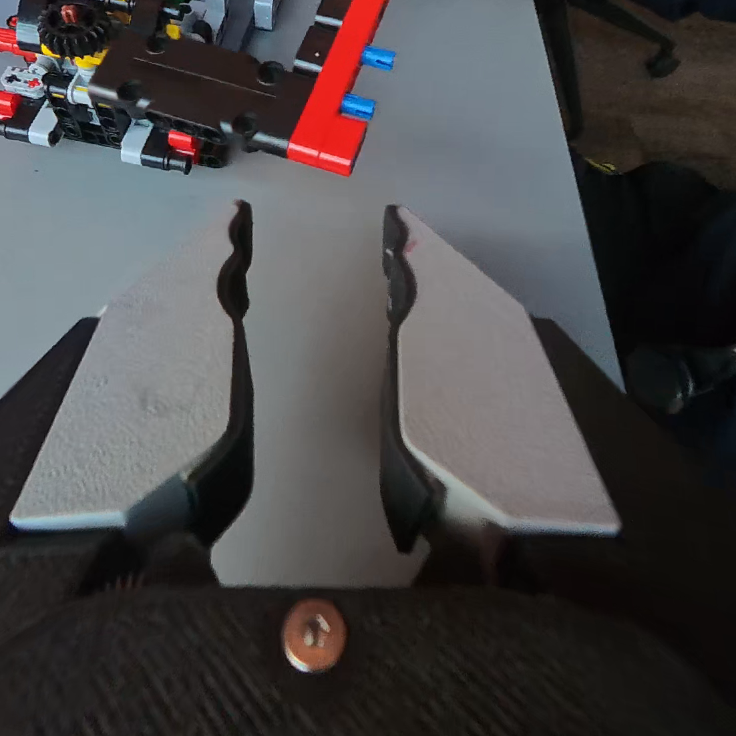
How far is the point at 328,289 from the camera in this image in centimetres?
18.5

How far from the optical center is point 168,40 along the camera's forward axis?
0.404ft

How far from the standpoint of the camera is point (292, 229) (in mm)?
190

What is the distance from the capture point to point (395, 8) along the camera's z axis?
0.236 meters

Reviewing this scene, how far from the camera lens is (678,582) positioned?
67 mm

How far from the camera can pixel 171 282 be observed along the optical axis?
0.097 m

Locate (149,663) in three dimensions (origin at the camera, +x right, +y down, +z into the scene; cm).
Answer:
(-2.0, 2.5, 5.3)

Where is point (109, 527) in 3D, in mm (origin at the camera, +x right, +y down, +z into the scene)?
(-31, 17, 65)

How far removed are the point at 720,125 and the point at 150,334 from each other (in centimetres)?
151.2

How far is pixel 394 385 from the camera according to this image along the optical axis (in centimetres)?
8.4

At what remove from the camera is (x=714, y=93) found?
49.25 inches

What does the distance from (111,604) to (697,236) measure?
361 millimetres

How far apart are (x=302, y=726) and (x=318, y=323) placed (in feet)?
0.453

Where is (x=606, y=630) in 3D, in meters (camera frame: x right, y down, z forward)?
(0.022, 0.023, 0.060)

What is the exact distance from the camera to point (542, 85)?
23.3 cm
